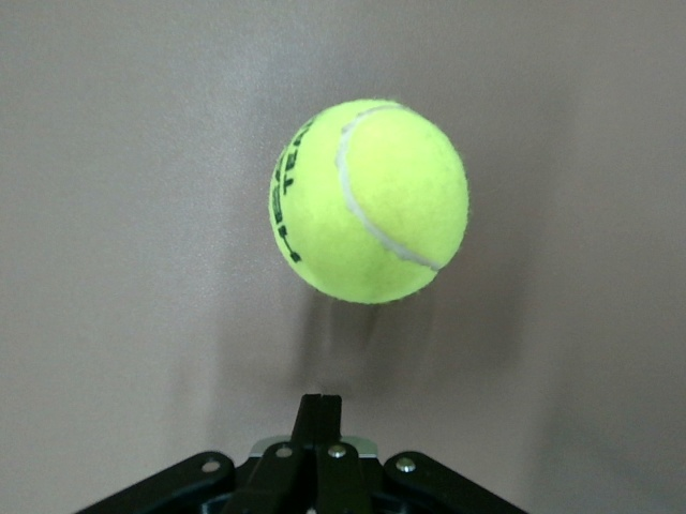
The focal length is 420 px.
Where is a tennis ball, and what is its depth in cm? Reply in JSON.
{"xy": [370, 198], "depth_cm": 11.5}
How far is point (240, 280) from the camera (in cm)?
17.0
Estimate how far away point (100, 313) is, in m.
0.168
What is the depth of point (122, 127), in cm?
16.0
